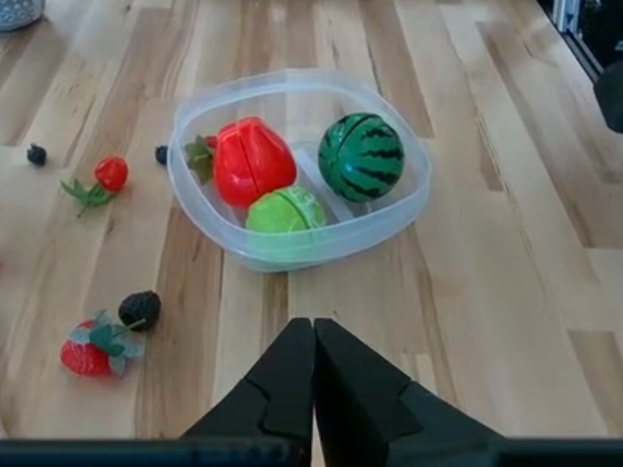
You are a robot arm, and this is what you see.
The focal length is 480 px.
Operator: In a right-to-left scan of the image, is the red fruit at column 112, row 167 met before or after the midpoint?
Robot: After.
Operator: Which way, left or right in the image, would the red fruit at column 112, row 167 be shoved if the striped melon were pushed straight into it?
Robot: Left.
